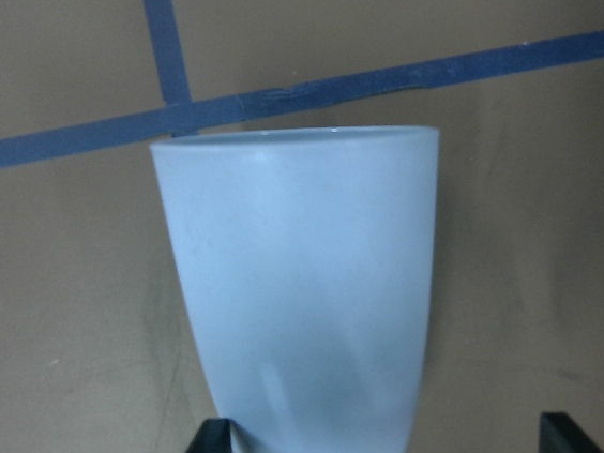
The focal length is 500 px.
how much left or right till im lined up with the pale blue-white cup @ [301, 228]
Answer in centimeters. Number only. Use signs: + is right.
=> -2.3
